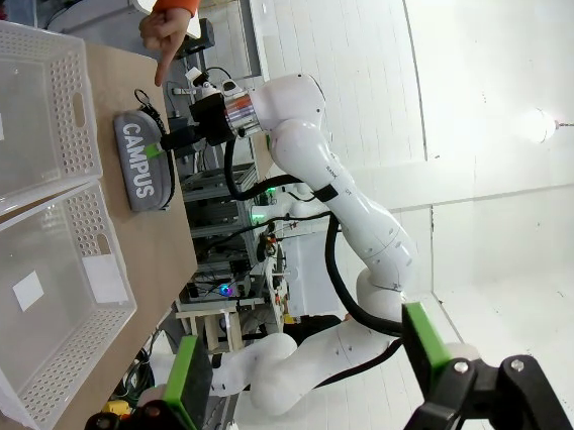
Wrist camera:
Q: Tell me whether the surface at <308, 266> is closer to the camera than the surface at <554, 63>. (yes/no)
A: yes
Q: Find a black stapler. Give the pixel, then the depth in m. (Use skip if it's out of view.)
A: skip
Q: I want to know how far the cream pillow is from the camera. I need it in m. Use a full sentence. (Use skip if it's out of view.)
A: skip
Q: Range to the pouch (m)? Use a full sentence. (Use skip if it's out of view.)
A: Seen from the camera, the pouch lies at a depth of 0.68 metres.
